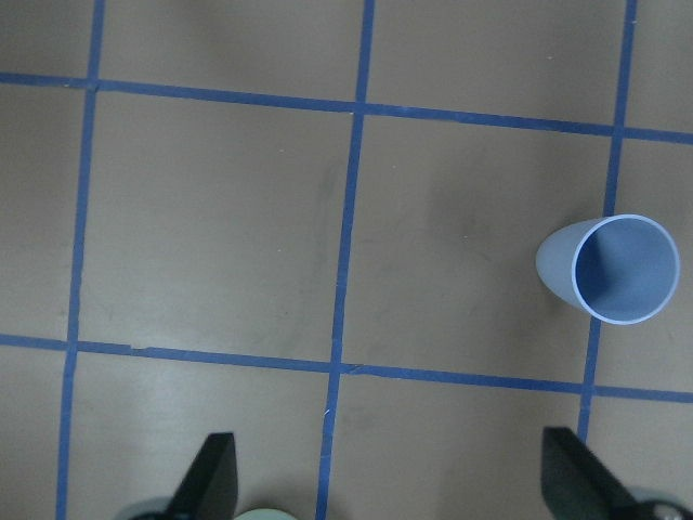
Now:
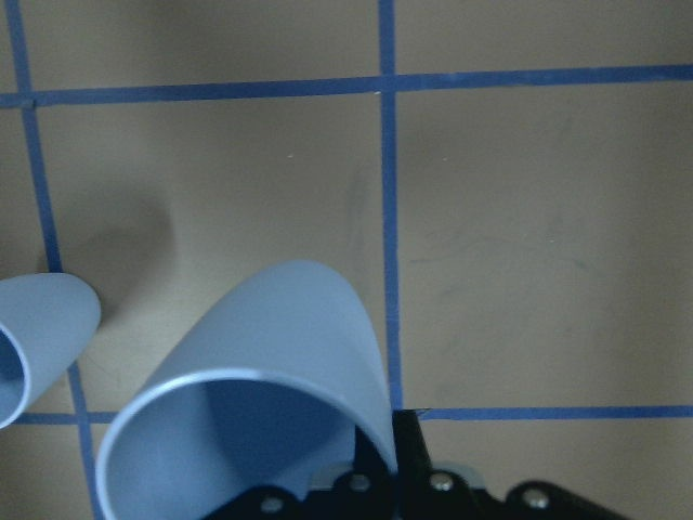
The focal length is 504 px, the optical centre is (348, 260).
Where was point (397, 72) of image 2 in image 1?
[367, 100]
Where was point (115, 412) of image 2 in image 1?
[101, 342]
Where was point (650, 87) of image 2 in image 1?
[539, 134]
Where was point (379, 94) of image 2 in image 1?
[352, 115]
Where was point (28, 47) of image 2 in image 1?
[101, 47]
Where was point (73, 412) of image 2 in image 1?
[65, 339]
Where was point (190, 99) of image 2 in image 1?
[213, 100]
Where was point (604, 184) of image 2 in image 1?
[506, 199]
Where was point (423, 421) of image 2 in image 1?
[357, 375]
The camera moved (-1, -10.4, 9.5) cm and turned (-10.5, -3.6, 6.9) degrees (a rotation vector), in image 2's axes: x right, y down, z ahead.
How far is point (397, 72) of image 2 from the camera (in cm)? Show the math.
Same point in image 1: (367, 100)
Lens distortion: small
With the camera's turn undone = (367, 100) rotated by (10.5, 3.6, -6.9) degrees = (375, -13)
Disparity in y = -13 - 72 = -85 px
Pixels from centre = -13 - 260 = -273 px
Depth = (focal length * move down - pixels from centre * move ahead) / disparity = (504 * (-10.4) - (-273) * 9.5) / (-85) = (-5241.6 - (-2593.5)) / (-85) = -2648.1 / (-85) = 31.2 cm
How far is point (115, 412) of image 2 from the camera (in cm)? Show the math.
Same point in image 1: (101, 342)
Lens distortion: small
With the camera's turn undone = (101, 342) rotated by (10.5, 3.6, -6.9) degrees = (149, 274)
Disparity in y = 274 - 412 = -138 px
Pixels from centre = 274 - 260 = 14 px
Depth = (focal length * move down - pixels from centre * move ahead) / disparity = (504 * (-10.4) - 14 * 9.5) / (-138) = (-5241.6 - 133) / (-138) = -5374.6 / (-138) = 38.9 cm
